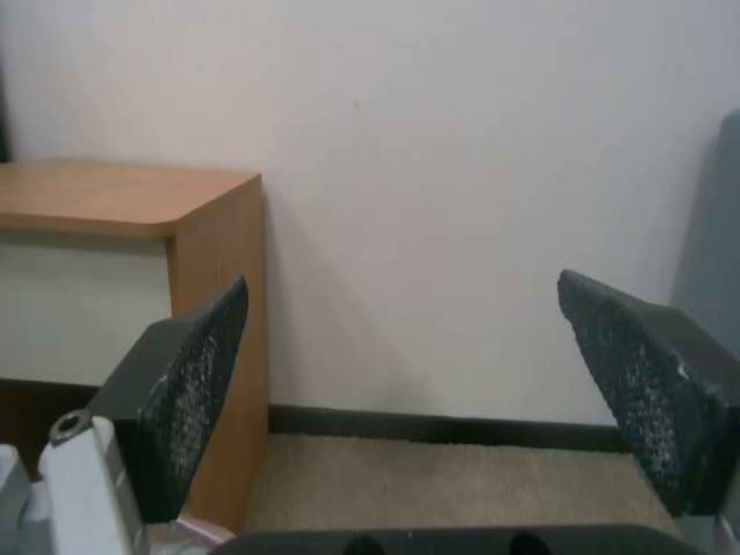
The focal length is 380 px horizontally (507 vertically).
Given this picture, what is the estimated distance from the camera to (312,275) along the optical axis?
775 millimetres

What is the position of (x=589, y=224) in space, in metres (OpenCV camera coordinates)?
(0.415, -0.076, 0.711)

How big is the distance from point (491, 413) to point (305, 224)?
53.1 centimetres

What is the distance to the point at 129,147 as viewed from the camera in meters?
0.70

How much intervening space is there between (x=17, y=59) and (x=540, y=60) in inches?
36.35

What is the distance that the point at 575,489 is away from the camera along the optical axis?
813 mm

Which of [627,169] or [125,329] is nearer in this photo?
[125,329]

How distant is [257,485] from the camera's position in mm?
741

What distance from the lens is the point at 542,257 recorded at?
2.416 ft

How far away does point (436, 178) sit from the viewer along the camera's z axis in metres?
0.70

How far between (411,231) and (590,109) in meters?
0.35

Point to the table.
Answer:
(116, 192)

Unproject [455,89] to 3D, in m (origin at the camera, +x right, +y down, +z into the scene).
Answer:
(0.146, -0.244, 0.647)

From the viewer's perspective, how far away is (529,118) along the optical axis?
2.152ft

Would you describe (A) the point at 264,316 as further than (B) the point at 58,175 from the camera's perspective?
Yes

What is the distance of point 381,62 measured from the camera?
640 millimetres

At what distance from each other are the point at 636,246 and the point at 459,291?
351 millimetres

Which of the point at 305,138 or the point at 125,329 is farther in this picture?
the point at 305,138
